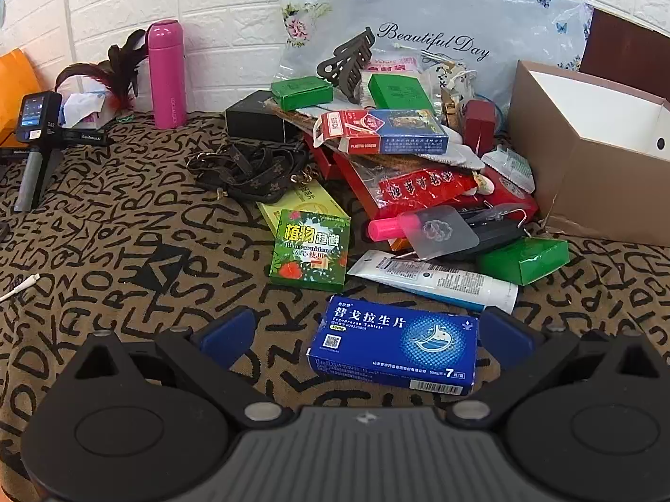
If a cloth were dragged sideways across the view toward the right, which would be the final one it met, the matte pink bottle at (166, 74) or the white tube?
The white tube.
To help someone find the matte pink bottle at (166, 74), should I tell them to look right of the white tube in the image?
No.
